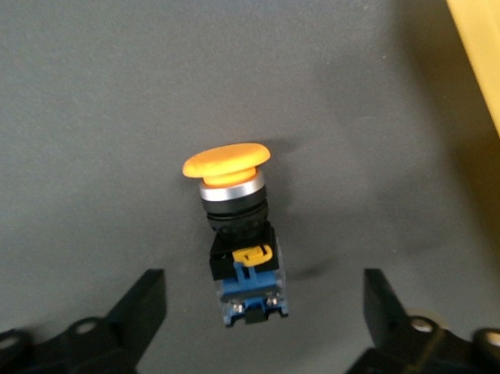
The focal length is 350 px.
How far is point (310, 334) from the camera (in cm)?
20.0
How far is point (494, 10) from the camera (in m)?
0.16
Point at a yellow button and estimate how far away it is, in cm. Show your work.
Position in the image: (226, 166)
Edges: (185, 175), (270, 156)
Size in pixels = √((270 - 185)² + (175 - 156)²) = 87 px
Actual size ≈ 3.8 cm
Depth = focal length × actual size / size in pixels = 350 × 3.8 / 87 = 15.3 cm
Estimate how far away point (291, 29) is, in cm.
16.5
